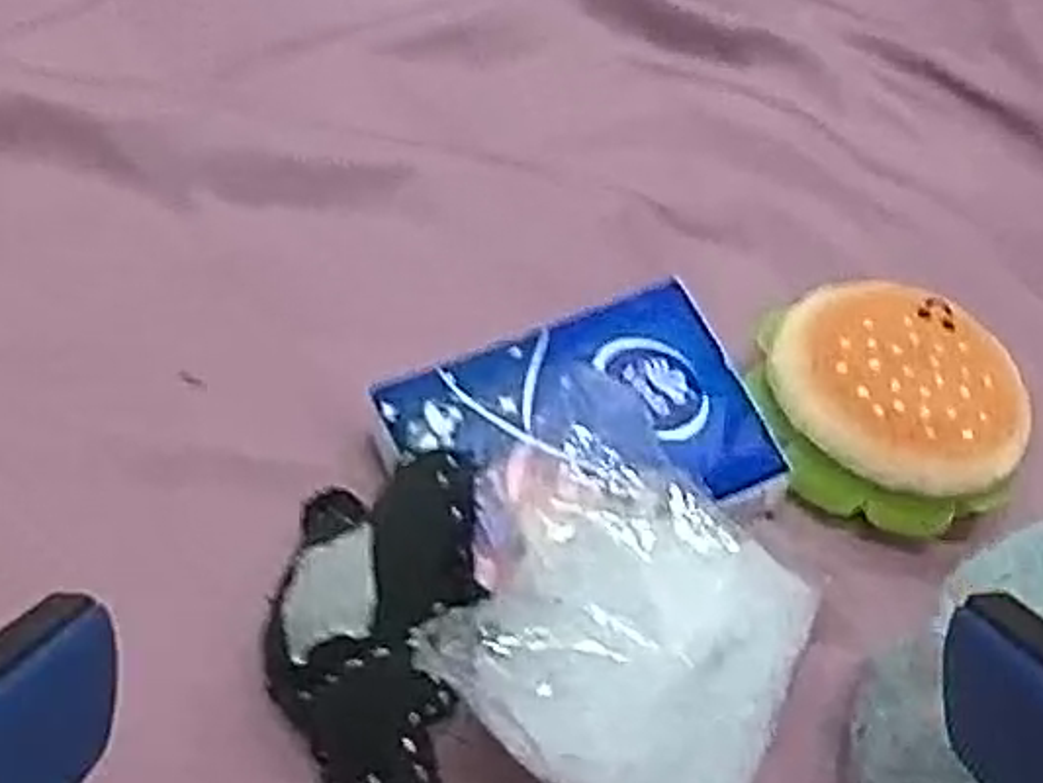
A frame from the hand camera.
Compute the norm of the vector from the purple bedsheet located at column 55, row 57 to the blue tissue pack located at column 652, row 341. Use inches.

~7.0 inches

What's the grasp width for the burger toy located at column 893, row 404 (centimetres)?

~6.2 centimetres

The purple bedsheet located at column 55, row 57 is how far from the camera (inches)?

~14.6 inches

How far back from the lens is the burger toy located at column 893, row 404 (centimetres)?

~30.5 centimetres

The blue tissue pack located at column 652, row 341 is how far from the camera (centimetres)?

~31.2 centimetres

